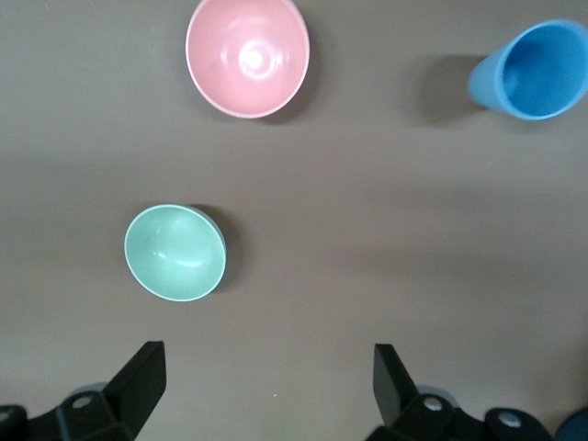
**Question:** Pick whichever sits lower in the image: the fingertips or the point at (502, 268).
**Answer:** The fingertips are lower in the image.

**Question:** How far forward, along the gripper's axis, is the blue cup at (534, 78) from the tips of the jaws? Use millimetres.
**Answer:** Estimated 243 mm.

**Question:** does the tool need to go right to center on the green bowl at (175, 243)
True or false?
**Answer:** false

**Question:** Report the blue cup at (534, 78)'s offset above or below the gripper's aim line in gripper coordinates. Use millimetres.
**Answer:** It's 190 mm up.

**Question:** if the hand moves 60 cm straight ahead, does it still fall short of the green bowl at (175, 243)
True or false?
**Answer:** false

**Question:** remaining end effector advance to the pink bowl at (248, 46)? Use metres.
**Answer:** That'd be 0.286 m.

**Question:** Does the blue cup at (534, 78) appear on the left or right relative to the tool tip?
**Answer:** The answer is right.

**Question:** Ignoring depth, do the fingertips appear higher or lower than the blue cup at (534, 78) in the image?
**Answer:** In the image, the fingertips appear lower than the blue cup at (534, 78).

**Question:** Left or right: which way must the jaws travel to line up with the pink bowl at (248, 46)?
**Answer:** Left, that's it.

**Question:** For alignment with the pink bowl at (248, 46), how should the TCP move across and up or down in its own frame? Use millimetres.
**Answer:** Go 43 mm left and 237 mm up.

